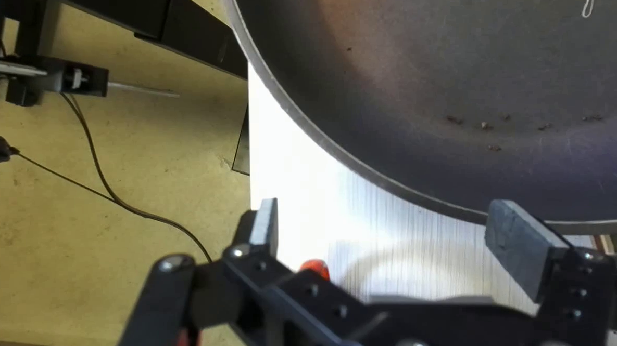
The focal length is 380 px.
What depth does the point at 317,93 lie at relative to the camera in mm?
218

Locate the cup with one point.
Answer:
(314, 268)

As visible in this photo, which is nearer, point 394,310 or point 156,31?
point 394,310

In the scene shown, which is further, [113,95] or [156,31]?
[113,95]

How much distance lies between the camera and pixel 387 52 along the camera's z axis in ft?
0.762

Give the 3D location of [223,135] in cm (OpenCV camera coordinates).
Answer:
(-29.7, -13.0, 132.9)

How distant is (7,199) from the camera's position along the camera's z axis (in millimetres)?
1479

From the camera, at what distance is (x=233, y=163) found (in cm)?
132.9

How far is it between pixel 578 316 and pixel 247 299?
8.4 centimetres

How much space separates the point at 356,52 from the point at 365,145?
0.069 meters

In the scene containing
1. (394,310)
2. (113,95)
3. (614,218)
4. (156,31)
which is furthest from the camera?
(113,95)

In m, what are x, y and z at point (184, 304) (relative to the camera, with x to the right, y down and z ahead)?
(-0.029, 0.031, 0.091)

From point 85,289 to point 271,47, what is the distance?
1.576 meters

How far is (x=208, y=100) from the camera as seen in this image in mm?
1330

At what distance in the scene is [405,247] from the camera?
0.243m

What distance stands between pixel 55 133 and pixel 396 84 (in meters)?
1.579

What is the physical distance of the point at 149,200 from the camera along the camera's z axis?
4.611 ft

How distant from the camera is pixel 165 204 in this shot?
1394mm
